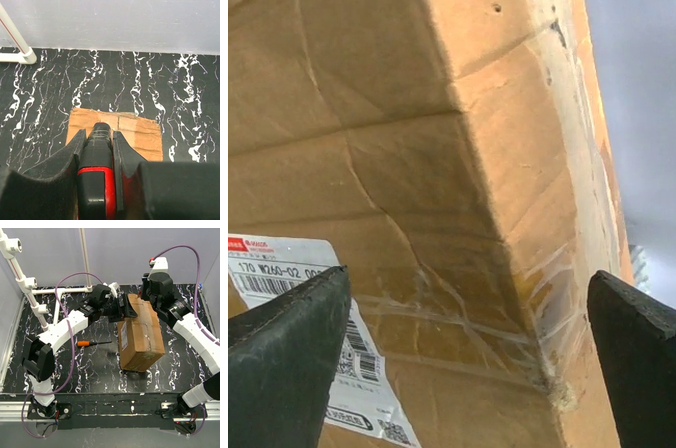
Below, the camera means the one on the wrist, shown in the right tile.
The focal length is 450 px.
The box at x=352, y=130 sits 6.0 cm from the gripper's fingertips.
